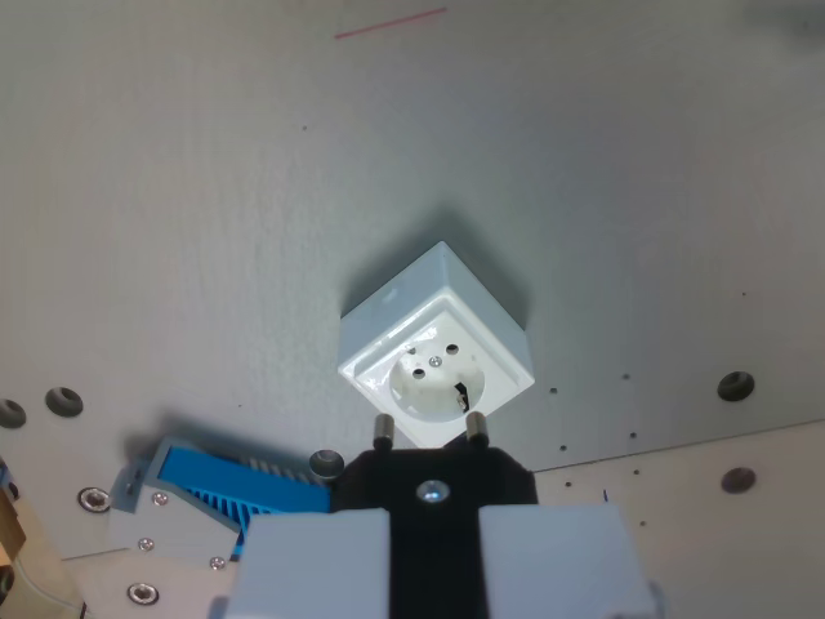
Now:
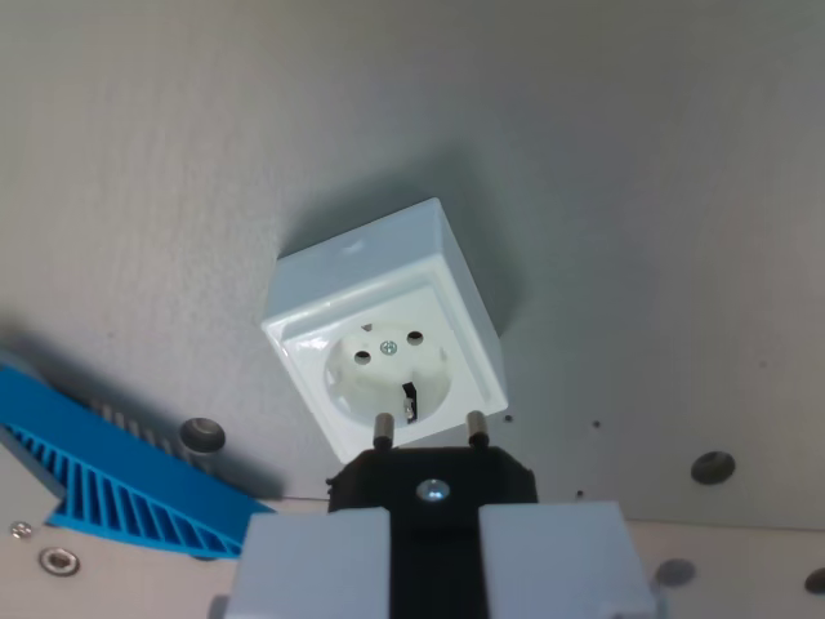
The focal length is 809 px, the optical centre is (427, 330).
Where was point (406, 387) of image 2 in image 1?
[458, 387]
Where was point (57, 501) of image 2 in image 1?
[236, 535]
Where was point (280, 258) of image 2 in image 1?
[342, 317]
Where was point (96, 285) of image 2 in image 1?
[220, 372]
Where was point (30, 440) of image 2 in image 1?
[205, 495]
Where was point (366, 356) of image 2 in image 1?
[421, 372]
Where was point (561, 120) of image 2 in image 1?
[514, 161]
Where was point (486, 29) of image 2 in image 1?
[437, 116]
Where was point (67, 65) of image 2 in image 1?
[161, 228]
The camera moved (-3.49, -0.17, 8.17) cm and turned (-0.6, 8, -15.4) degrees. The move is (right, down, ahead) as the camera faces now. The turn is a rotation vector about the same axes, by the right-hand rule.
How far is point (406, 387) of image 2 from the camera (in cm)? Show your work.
In image 1: (458, 387)
Lens distortion: small
With the camera's turn undone = (458, 387) rotated by (0.6, -8, 15.4) degrees = (331, 370)
Shift in x = 331 − 406 = -75 px
Pixels from centre = 331 − 427 = -96 px
Depth = (focal length × move right − pixels from centre × move ahead) ÷ shift = (809 × (-3.49) − (-96) × 8.17) ÷ (-75) = (-2823.41 − (-784.32)) ÷ (-75) = -2039.09 ÷ (-75) = 27.2 cm
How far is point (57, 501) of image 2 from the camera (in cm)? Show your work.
In image 1: (236, 535)
Lens distortion: small
With the camera's turn undone = (236, 535) rotated by (0.6, -8, 15.4) degrees = (64, 460)
Shift in y = 460 − 501 = -41 px
Pixels from centre = 460 − 330 = 130 px
Depth = (focal length × move down − pixels from centre × move ahead) ÷ shift = (809 × (-0.17) − 130 × 8.17) ÷ (-41) = (-137.53 − 1062.1) ÷ (-41) = -1199.63 ÷ (-41) = 29.3 cm
